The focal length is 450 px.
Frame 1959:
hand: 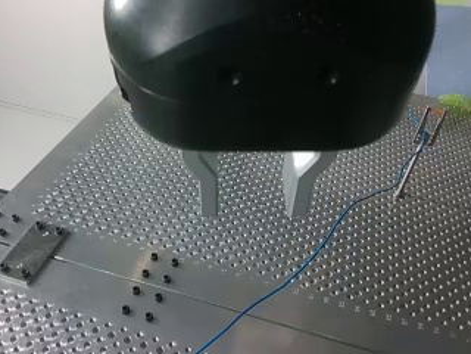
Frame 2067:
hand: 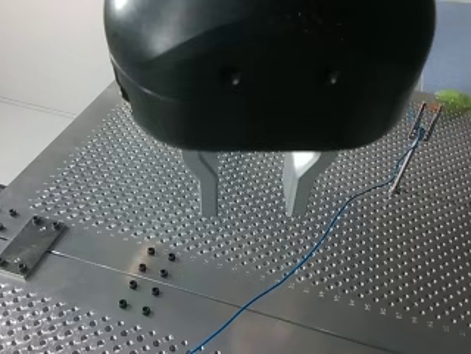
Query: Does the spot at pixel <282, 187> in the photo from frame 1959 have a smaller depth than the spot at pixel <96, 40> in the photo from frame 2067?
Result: Yes.
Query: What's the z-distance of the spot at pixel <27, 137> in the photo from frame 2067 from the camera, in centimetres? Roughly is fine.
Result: 189
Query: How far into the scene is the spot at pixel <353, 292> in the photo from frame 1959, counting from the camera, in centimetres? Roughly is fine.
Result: 60
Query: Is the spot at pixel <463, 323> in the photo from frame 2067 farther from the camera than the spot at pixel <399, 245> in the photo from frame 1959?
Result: No.
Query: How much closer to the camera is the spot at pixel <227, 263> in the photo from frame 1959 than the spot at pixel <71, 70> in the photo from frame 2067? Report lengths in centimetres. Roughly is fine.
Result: 125
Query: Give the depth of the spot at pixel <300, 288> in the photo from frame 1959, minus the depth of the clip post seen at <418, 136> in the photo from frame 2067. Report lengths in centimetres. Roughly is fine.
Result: -11
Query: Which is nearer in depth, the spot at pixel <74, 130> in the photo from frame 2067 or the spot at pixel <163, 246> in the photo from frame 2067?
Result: spot at pixel <163, 246> in the photo from frame 2067
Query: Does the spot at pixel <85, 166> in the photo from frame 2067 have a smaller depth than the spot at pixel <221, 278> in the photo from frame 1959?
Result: No.
